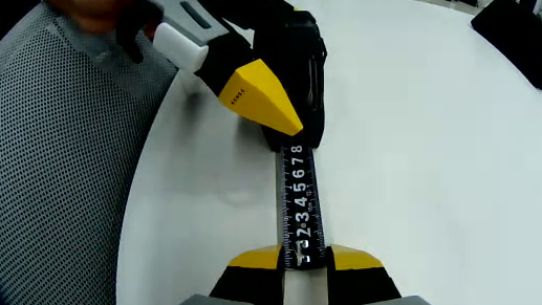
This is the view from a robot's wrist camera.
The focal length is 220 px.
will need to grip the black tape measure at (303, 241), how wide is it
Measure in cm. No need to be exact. about 2 cm
